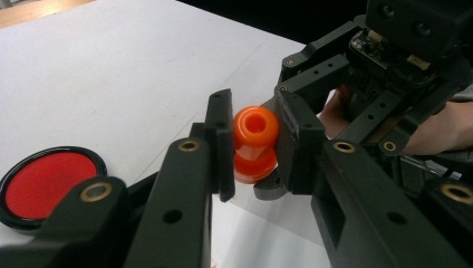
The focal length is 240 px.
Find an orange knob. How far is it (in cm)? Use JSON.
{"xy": [254, 121], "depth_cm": 9.6}
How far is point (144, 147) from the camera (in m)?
0.225
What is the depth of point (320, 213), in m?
0.075
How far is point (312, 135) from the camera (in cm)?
7.6
